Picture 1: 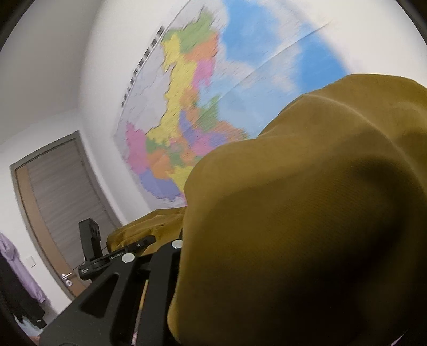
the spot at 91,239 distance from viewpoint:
8.7 inches.
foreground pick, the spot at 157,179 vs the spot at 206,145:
The spot at 206,145.
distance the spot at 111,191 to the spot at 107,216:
9.2 inches.
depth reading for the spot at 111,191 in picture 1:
49.7 inches.
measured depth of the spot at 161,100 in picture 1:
16.9 inches.
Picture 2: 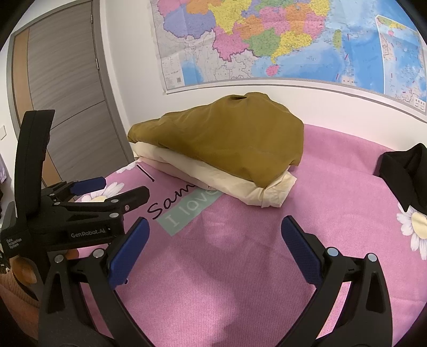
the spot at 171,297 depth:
5.4 inches.
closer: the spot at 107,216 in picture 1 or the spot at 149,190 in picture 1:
The spot at 149,190 in picture 1.
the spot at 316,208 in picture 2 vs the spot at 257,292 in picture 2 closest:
The spot at 257,292 in picture 2.
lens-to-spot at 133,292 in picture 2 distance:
5.6 inches.
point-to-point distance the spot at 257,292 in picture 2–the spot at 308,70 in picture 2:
15.9 inches.
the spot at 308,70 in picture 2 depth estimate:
10.4 inches.
